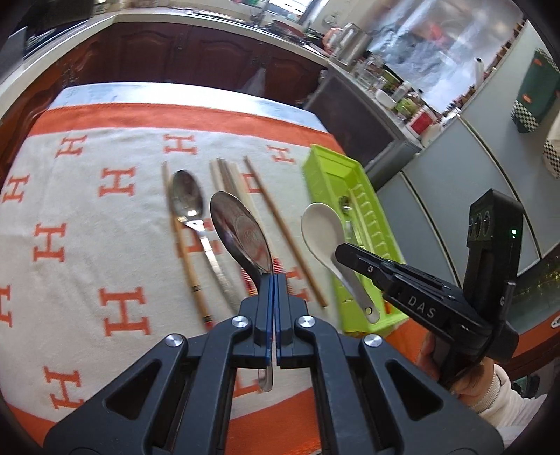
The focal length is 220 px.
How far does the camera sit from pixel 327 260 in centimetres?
18.9

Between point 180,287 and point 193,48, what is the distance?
3.162 feet

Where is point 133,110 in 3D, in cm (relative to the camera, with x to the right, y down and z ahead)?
(-23.6, -18.4, 26.9)

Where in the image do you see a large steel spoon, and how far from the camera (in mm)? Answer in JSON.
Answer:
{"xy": [241, 234], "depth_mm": 133}

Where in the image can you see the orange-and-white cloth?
(87, 266)

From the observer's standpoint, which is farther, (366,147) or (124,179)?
(366,147)

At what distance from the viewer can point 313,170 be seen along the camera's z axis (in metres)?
0.337

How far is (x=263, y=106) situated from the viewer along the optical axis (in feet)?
1.480

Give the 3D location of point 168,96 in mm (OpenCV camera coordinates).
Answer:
(-205, -239, 330)

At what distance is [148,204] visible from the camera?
0.210m

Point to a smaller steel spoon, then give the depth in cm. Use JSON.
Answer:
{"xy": [187, 199], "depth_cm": 21.9}

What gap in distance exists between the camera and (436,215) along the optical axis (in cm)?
59.1

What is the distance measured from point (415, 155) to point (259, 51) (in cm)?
81.4

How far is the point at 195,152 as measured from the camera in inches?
11.07

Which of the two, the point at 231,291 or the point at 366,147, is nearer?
the point at 231,291

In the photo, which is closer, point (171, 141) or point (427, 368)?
point (427, 368)

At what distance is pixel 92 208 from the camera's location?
173mm

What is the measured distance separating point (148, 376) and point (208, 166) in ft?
0.872

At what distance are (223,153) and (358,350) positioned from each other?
30.1 cm

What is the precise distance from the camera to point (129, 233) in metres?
0.184
